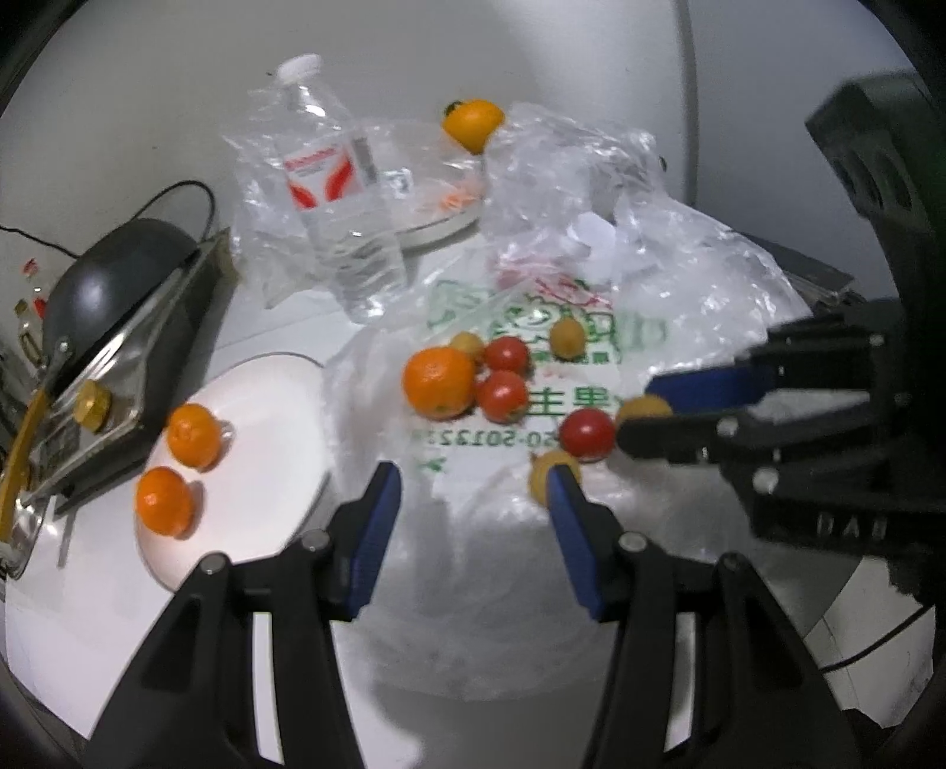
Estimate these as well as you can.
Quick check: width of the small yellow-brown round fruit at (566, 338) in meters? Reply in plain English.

Looks like 0.023 meters.

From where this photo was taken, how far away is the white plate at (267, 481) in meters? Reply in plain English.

Roughly 0.190 meters.

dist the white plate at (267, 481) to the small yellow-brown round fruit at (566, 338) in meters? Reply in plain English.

Around 0.202 meters, point to point.

